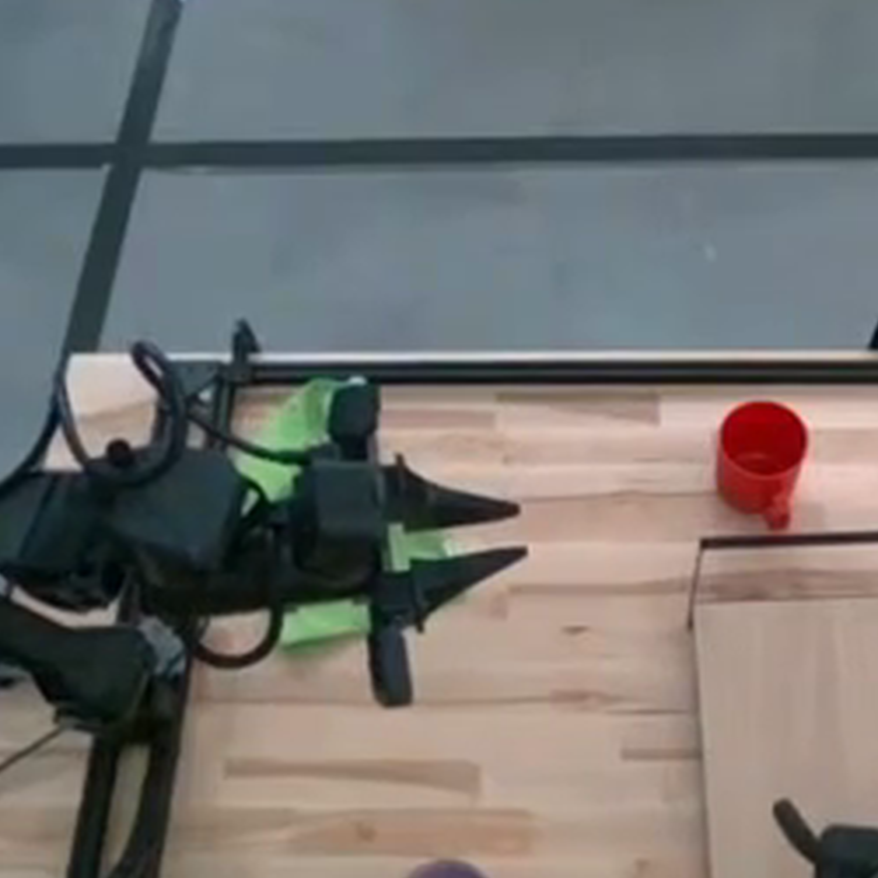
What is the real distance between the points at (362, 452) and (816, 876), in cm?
39.2
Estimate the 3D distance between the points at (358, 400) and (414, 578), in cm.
11.2
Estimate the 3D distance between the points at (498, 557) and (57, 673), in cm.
44.2
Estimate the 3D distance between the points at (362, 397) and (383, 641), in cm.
14.8
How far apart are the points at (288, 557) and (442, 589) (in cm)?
9.3
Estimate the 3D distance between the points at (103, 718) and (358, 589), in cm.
41.0
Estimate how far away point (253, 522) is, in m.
0.62
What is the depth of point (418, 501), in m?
0.64
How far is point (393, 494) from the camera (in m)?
0.64
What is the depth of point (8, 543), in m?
0.60
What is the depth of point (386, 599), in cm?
61.1
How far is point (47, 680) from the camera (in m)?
0.88
